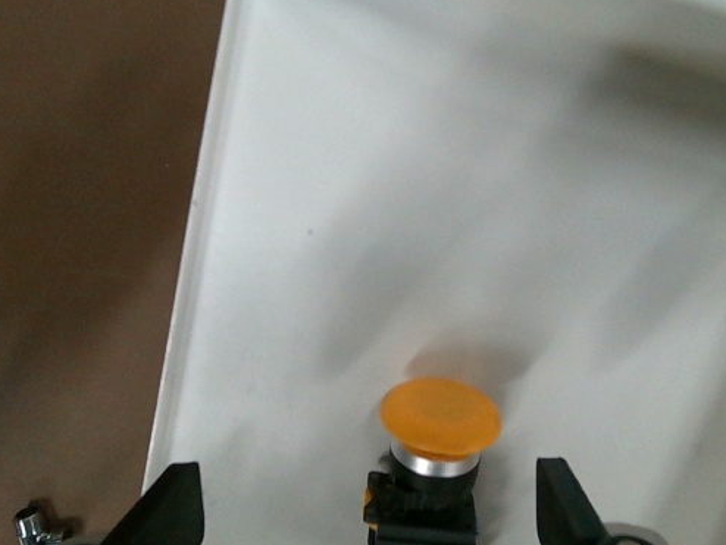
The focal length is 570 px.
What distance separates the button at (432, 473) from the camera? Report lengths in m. About 0.184 m.
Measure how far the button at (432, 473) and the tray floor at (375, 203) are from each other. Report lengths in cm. About 9.0 cm.
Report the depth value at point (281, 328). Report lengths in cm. About 20.5 cm.
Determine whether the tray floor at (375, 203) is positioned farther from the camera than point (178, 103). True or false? False.
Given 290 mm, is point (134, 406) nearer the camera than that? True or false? False.
